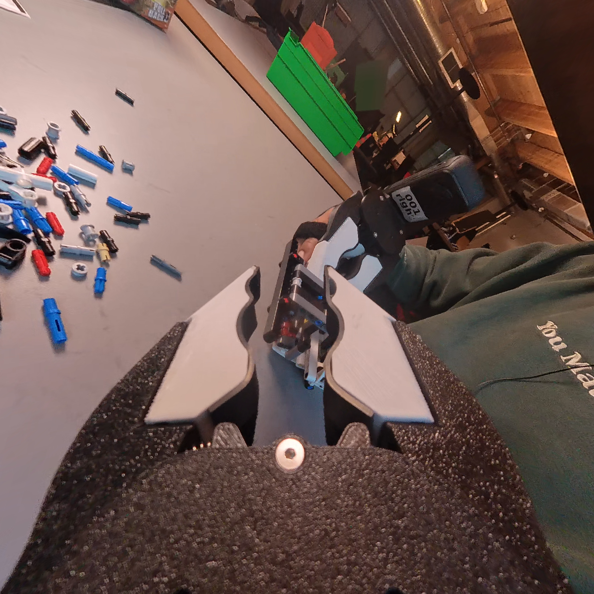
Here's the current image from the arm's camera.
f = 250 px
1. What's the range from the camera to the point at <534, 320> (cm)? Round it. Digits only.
31
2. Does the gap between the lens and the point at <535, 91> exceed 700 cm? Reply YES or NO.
NO
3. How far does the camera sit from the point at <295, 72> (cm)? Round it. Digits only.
61
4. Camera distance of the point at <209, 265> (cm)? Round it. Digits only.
22
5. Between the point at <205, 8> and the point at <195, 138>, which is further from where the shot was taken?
point at <205, 8>
